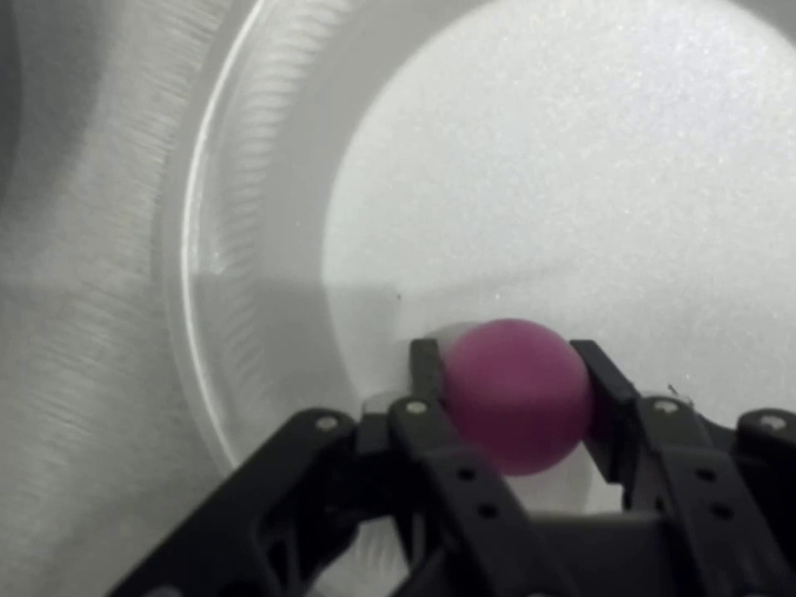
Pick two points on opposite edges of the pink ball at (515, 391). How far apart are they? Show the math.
Physical size ≈ 3.9 cm
Edge pixels: (504, 319), (528, 475)
Size in the image = √((528 − 504)² + (475 − 319)²) = 158 px
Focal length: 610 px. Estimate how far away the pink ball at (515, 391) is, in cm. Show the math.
Depth = focal length × physical size ÷ size in the image = 610 × 3.9 ÷ 158 = 15.1 cm
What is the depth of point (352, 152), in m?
0.167
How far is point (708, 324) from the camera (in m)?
0.182
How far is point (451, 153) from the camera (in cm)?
17.0
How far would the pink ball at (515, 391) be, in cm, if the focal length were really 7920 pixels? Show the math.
Depth = focal length × physical size ÷ size in the image = 7920 × 3.9 ÷ 158 = 195.5 cm
